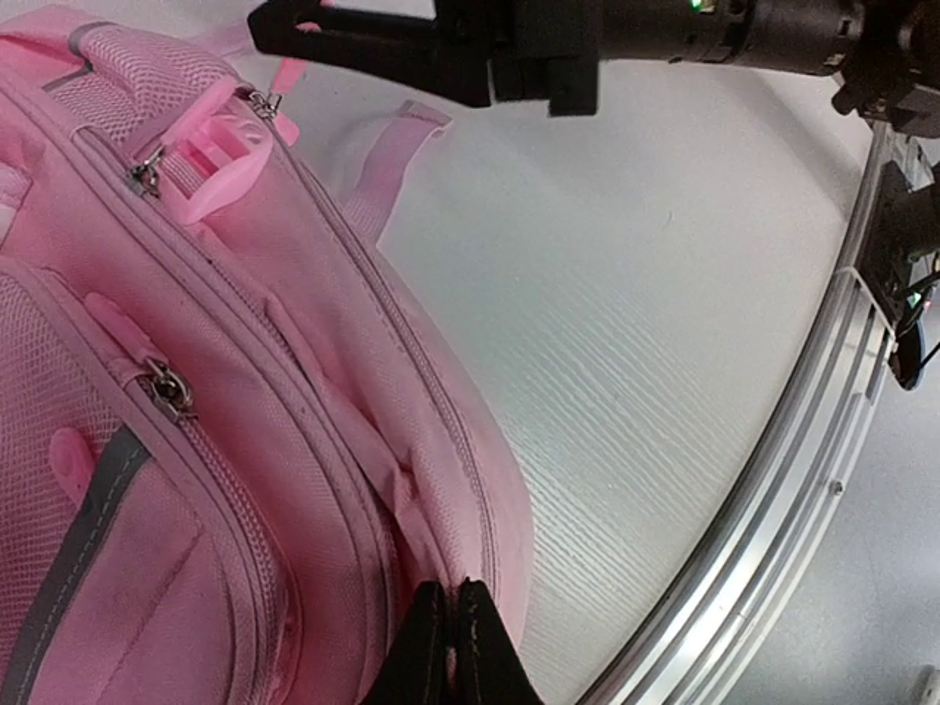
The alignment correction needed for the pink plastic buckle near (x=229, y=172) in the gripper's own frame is 61 mm to the left and 77 mm up.
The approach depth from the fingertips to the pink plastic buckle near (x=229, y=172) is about 65 mm.
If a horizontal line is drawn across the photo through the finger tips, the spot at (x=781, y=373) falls above it.
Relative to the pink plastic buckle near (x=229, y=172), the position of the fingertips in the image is lower.
